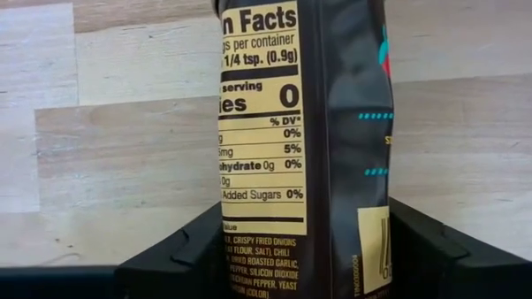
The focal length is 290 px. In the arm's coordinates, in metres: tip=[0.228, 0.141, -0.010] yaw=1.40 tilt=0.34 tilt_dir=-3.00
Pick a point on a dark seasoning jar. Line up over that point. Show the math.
Dark seasoning jar: pixel (305, 150)
Where the gripper would land: (308, 206)
Offset right in the picture: about -0.001 m
Offset up in the picture: about 0.022 m
Picture right, in the arm's axes = (cos(yaw), sin(yaw)) = (cos(1.40), sin(1.40)) = (0.170, 0.985)
Picture up, in the arm's axes = (-sin(yaw), cos(yaw)) = (-0.985, 0.170)
Move = offset right * picture right + offset up * picture up = -0.001 * (0.170, 0.985) + 0.022 * (-0.985, 0.170) = (-0.022, 0.003) m
Target = tip + move = (0.228, 0.141) + (-0.022, 0.003) = (0.206, 0.144) m
Length of the move = sqrt((-0.022)^2 + 0.003^2) = 0.022 m
Lined up before moving (within 0.02 m)? 0.022 >= 0.02, so no
